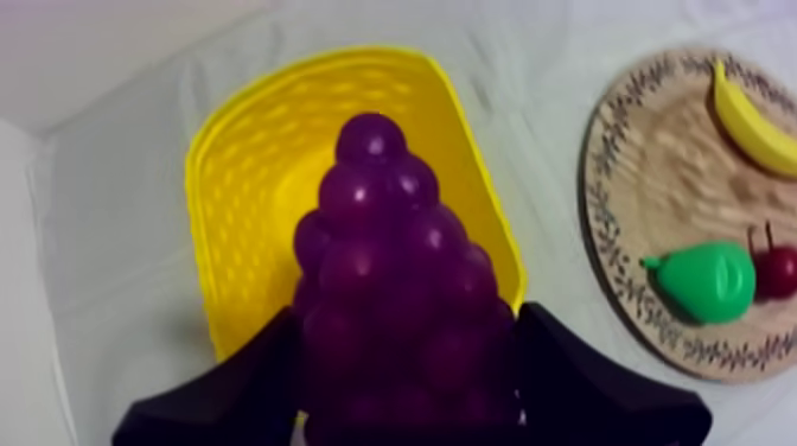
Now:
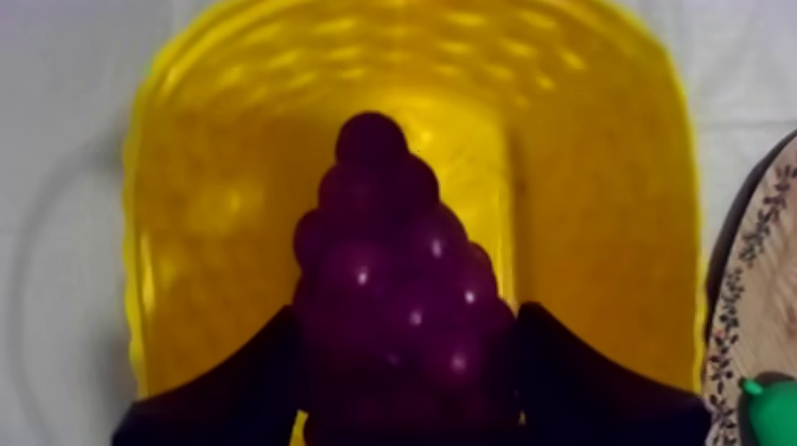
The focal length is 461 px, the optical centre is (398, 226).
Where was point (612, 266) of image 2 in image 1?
[461, 190]
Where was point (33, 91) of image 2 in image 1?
[102, 205]
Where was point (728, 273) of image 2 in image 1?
[589, 186]
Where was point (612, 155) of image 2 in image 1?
[439, 130]
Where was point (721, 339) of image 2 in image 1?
[604, 233]
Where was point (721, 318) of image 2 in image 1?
[596, 218]
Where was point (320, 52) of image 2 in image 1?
[276, 130]
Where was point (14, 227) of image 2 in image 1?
[102, 296]
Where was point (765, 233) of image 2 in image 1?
[615, 150]
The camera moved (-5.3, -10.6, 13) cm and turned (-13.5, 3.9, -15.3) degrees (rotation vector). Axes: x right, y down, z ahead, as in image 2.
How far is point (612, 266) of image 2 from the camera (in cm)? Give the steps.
In image 1: (461, 190)
Lens distortion: too large to triangulate
Depth by eye ≈ 18.0 cm
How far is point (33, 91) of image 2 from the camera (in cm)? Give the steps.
In image 1: (102, 205)
Lens distortion: too large to triangulate
Depth by eye ≈ 24.8 cm
